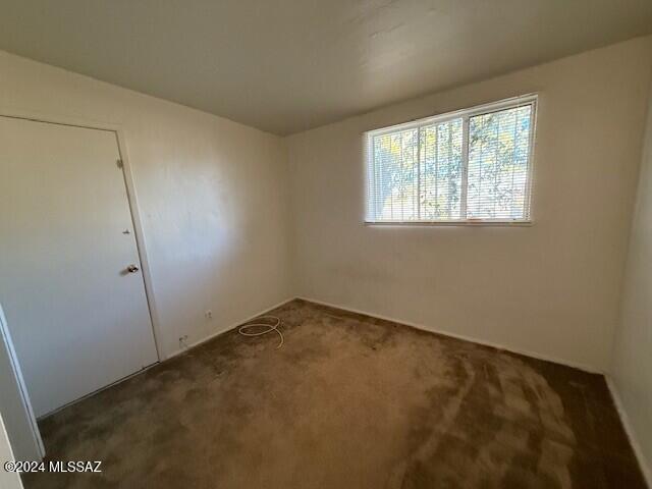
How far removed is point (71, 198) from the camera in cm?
190

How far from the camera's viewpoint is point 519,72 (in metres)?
2.05

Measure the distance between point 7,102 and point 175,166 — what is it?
1.06 m

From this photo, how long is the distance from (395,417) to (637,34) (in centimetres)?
291

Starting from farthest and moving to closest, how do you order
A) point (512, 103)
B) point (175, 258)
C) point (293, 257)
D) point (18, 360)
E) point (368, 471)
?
point (293, 257), point (175, 258), point (512, 103), point (18, 360), point (368, 471)

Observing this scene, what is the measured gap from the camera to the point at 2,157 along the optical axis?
1.62m

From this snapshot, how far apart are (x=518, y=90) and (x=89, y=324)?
3.89m

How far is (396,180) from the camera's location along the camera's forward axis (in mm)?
2828

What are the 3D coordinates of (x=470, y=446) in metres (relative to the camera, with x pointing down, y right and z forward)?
(1.16, 0.82, 1.46)

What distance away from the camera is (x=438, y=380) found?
6.59 feet

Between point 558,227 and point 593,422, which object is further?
point 558,227

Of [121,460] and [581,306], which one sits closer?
[121,460]

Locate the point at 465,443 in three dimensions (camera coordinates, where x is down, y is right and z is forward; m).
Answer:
(1.15, 0.81, 1.48)

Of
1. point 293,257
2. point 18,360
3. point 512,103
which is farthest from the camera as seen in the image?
point 293,257

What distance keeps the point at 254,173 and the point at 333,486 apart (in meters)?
3.11

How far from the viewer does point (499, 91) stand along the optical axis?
2141mm

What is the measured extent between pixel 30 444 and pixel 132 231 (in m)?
1.47

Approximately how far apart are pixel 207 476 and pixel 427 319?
7.53ft

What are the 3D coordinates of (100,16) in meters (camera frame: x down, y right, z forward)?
(-1.22, -1.20, 1.37)

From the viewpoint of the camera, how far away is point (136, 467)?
4.71ft

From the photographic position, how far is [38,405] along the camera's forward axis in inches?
71.3

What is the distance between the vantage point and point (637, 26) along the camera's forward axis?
1.56 meters

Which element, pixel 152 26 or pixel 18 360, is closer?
pixel 152 26
